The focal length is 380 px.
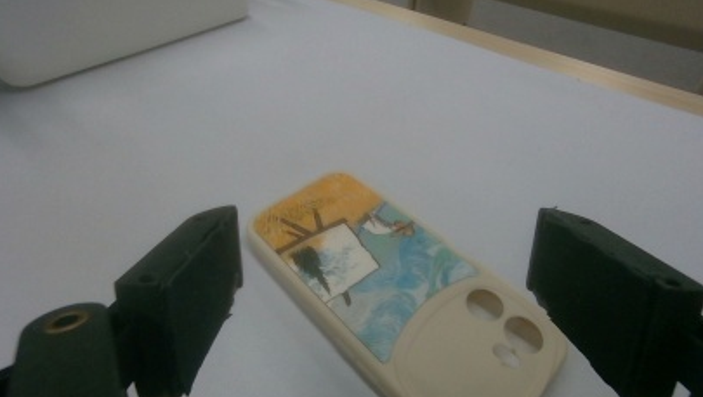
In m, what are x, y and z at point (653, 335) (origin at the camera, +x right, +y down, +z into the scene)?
(0.053, 0.024, 0.066)

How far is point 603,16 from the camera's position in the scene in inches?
54.02

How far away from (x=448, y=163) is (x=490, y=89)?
124mm

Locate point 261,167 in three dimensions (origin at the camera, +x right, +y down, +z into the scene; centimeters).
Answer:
(-6.5, -2.3, 27.2)

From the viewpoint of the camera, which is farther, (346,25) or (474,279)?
(346,25)

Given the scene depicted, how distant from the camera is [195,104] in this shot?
329 mm

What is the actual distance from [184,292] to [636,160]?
12.84 inches

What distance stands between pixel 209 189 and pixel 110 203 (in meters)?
0.063

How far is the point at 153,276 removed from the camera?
65mm

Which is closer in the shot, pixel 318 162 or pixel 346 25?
pixel 318 162

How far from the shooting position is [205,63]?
38.1 centimetres

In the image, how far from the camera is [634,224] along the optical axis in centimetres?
23.6

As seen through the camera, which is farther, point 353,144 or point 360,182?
point 353,144

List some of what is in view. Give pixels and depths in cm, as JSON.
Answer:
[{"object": "phone case", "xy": [391, 288], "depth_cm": 19.3}]

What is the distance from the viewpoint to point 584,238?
8.1cm

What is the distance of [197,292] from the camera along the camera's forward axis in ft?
0.240

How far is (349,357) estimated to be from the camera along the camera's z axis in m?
0.178

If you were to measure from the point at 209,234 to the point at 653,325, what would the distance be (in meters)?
0.086
